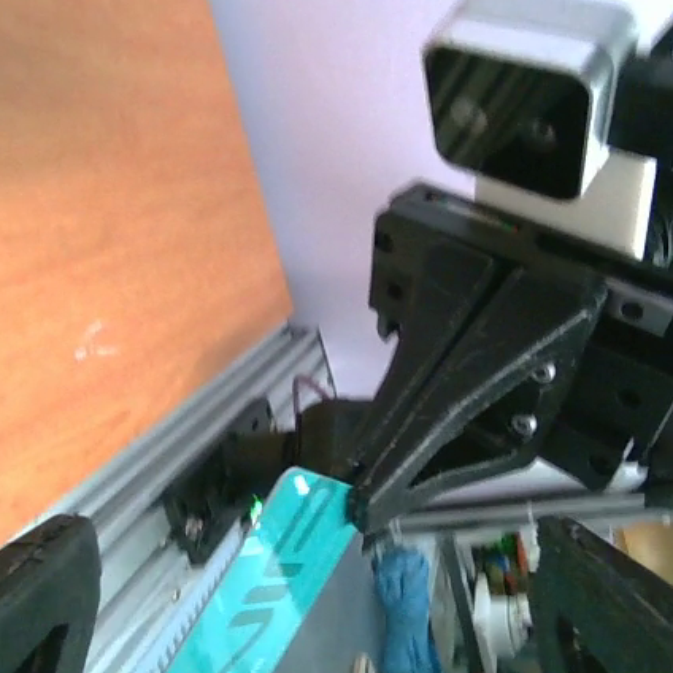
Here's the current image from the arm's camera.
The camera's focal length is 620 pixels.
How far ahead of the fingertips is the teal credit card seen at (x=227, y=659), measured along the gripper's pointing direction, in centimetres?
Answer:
1.4 cm
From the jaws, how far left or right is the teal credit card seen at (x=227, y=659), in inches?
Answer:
left 0.7 in
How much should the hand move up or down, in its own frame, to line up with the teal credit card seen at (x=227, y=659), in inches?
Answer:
down 1.8 in
